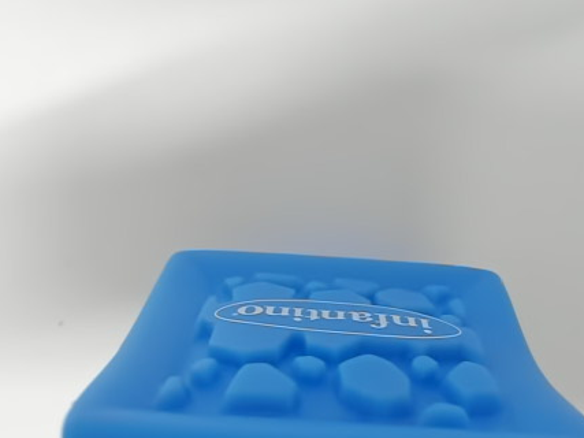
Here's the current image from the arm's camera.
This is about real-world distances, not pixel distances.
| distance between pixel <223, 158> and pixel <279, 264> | 1.3 inches |
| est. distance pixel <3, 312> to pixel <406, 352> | 3.7 inches |
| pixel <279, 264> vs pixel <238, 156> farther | pixel <238, 156> |
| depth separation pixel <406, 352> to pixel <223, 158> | 1.9 inches |
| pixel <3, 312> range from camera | 5.7 inches |
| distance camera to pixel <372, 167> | 5.1 inches |
